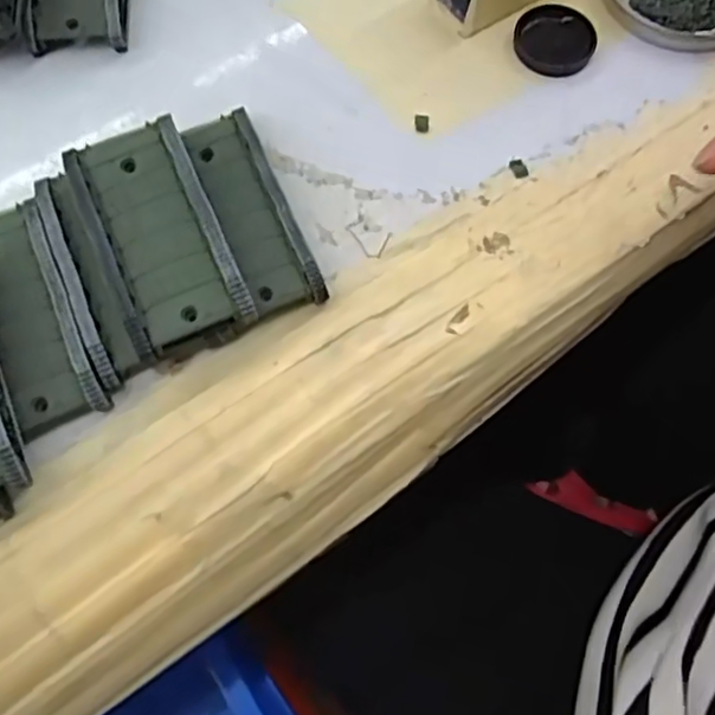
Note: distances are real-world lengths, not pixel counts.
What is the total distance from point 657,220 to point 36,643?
273mm

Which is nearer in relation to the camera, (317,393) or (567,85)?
(317,393)

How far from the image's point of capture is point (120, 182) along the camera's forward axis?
26.6 cm

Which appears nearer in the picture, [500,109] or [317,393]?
[317,393]

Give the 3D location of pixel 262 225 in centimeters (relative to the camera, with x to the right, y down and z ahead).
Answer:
(-3.6, -5.1, 27.3)

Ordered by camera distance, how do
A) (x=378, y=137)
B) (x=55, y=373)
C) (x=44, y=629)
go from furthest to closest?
(x=378, y=137)
(x=55, y=373)
(x=44, y=629)

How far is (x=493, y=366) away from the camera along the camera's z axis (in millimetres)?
268

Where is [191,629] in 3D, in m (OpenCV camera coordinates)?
(-0.056, 0.091, 0.245)

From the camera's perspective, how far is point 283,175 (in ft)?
0.97

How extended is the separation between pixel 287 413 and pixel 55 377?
0.08 m

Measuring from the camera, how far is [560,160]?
29.7 centimetres

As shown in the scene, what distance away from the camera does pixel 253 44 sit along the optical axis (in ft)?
1.07

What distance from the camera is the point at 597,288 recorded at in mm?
279

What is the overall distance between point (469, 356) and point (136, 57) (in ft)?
0.67

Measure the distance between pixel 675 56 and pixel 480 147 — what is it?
10.4 centimetres

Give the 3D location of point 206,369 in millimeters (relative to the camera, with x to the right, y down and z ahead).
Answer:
(-55, 4, 263)

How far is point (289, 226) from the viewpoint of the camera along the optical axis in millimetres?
265

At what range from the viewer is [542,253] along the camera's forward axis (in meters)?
0.28

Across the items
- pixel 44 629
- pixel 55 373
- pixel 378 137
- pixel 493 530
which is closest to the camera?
pixel 44 629

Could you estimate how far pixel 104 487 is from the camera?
0.24 m

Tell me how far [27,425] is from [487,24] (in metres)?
0.26

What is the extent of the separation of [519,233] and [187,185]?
13.0 cm

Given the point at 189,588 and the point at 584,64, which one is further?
the point at 584,64
